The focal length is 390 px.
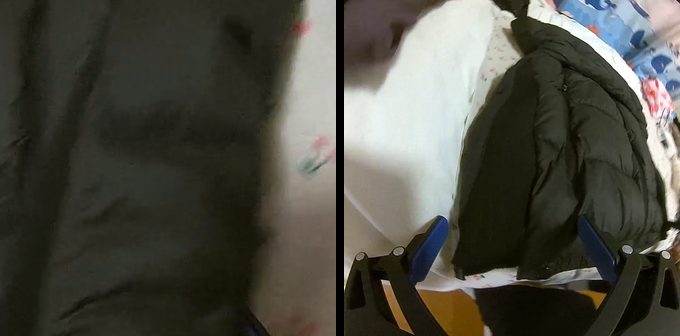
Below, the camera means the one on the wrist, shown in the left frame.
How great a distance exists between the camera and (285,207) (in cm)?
10.9

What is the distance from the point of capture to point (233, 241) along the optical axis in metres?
0.103

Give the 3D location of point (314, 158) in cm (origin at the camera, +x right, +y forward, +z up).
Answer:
(4.2, 10.5, 0.3)

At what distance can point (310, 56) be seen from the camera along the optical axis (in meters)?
0.111

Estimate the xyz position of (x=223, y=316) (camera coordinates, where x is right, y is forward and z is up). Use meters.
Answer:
(0.016, 0.098, -0.038)

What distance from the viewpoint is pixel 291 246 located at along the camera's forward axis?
0.105 metres

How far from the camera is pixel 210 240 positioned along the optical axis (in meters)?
0.101

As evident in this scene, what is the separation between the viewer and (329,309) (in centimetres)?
9.3

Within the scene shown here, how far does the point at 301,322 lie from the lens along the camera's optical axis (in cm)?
9.7

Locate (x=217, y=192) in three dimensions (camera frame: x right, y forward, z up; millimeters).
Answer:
(14, 105, -6)

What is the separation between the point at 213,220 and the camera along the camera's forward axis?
10.3 centimetres

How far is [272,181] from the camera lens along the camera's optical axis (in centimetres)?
11.3
